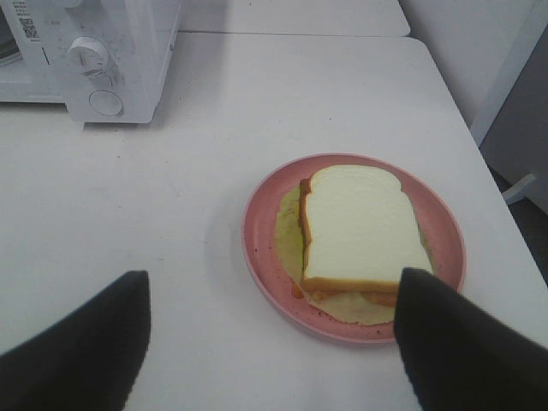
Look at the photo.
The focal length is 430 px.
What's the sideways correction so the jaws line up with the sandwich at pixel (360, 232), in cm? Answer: Approximately 8 centimeters right.
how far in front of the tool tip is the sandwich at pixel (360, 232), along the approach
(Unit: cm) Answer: 23 centimeters more.
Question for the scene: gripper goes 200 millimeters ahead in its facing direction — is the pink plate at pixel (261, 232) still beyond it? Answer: Yes.
